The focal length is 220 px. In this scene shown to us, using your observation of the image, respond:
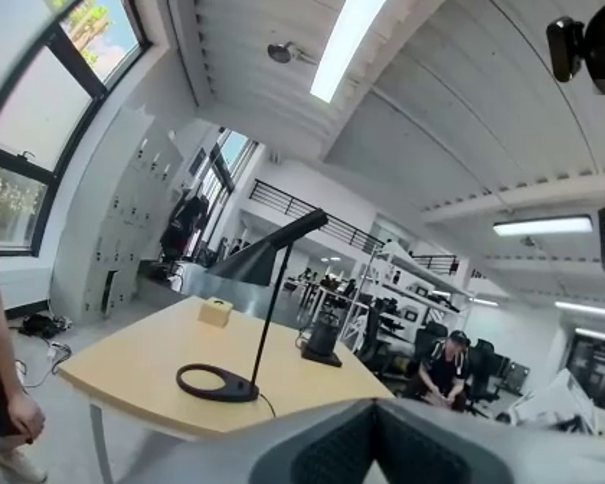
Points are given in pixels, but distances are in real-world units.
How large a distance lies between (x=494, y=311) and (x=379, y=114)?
5.313 meters

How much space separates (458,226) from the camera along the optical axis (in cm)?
298.2

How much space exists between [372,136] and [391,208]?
1284mm

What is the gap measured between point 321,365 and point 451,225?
3360 millimetres

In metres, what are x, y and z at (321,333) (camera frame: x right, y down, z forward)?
(0.074, 0.406, 0.920)

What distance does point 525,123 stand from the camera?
1.082 meters

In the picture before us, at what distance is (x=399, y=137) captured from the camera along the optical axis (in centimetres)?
213.3

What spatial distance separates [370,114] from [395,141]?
41.7cm

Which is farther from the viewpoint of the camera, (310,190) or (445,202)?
(310,190)

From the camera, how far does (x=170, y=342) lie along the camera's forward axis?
0.636 meters

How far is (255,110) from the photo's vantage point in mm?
2923

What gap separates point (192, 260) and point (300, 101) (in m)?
5.021

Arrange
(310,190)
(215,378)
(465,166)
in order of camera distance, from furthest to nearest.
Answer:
(310,190), (465,166), (215,378)

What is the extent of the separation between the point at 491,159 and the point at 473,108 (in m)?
0.606

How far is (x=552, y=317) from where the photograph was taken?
2.569m

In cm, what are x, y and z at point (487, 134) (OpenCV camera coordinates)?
(149.3, -104.7, 142.0)

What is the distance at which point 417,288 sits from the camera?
2899mm

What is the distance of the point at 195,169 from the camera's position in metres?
3.806

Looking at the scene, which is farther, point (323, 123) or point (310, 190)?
point (310, 190)

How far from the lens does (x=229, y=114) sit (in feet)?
10.007

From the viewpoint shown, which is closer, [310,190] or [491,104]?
[491,104]

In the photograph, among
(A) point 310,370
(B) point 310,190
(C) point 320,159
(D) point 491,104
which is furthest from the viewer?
(B) point 310,190

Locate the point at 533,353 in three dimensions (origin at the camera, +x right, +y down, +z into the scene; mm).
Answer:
(5027, 2297, 2605)
